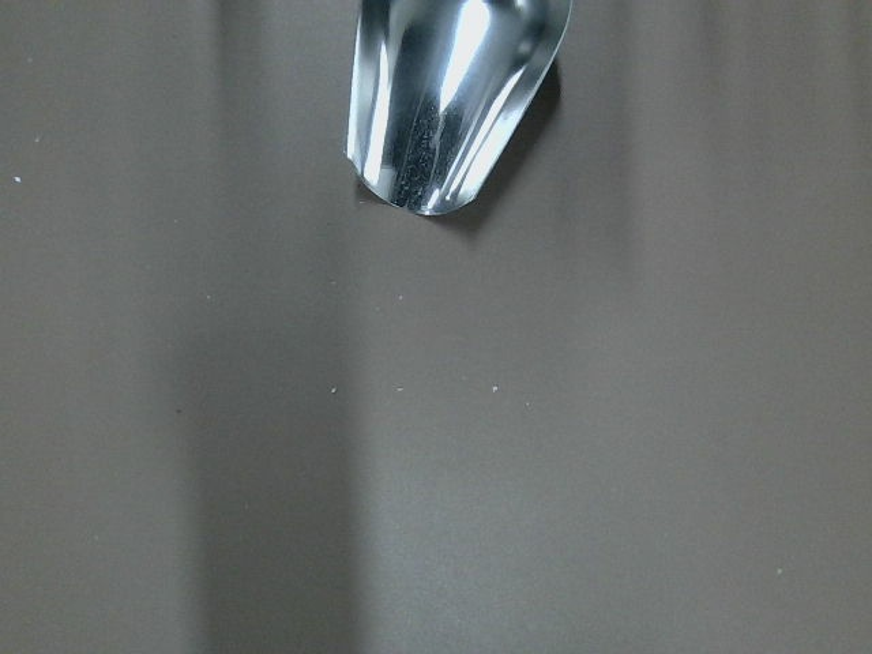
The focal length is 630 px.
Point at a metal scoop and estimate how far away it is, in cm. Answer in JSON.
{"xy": [418, 142], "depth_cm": 31.3}
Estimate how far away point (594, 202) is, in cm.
32.9
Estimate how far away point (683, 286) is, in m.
0.329
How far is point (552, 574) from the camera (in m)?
0.333
